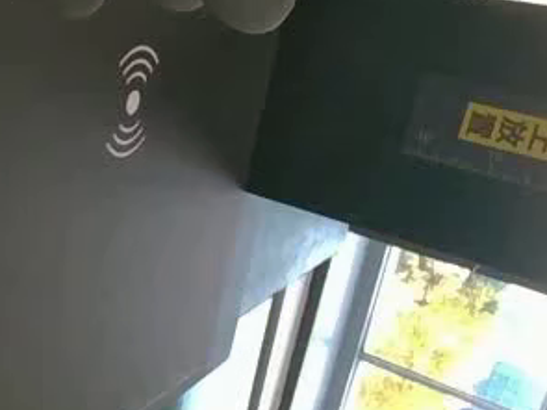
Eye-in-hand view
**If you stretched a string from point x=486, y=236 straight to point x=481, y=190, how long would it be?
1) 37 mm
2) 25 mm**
2) 25 mm

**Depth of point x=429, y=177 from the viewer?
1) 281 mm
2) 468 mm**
2) 468 mm

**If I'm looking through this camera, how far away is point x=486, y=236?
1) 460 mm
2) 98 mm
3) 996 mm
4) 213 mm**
1) 460 mm

